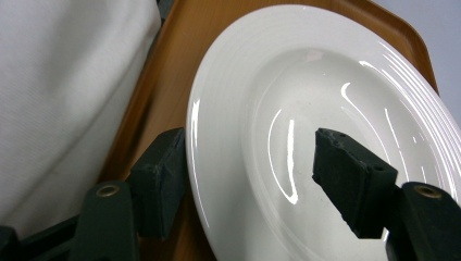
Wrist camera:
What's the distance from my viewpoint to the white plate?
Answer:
~14.6 cm
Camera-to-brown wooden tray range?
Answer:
~14.3 cm
